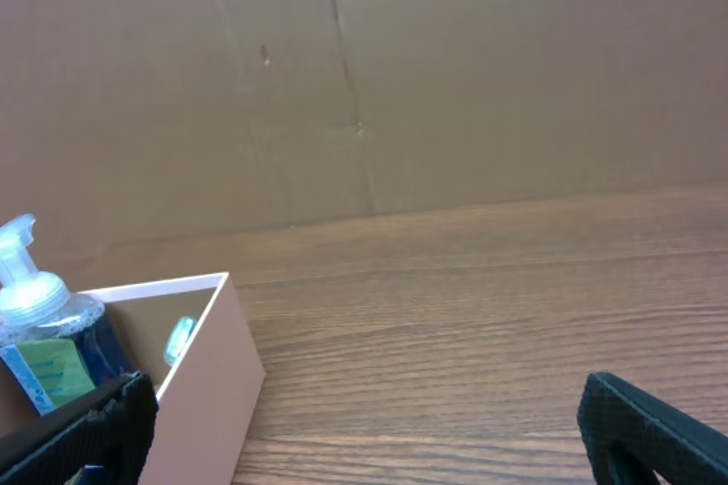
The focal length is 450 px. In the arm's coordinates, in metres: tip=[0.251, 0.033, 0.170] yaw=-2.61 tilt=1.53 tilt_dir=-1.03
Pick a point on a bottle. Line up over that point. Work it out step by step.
Bottle: pixel (28, 313)
Where the gripper would land: below the image
Gap right in the image ≈ -0.250 m
Gap up in the image ≈ 0.179 m
Image right, in the arm's axes = (cos(yaw), sin(yaw)) = (cos(-2.61), sin(-2.61)) = (-0.862, -0.507)
Image up, in the arm's axes = (-sin(yaw), cos(yaw)) = (0.507, -0.862)
Move = gap right * image right + gap up * image up = -0.250 * (-0.862, -0.507) + 0.179 * (0.507, -0.862) = (0.306, -0.028) m
Goal = tip + move = (0.251, 0.033) + (0.306, -0.028) = (0.557, 0.005) m
Length of the move = sqrt(0.306^2 + (-0.028)^2) = 0.307 m
Lined up before moving (within 0.02 m)? 0.307 >= 0.02, so no
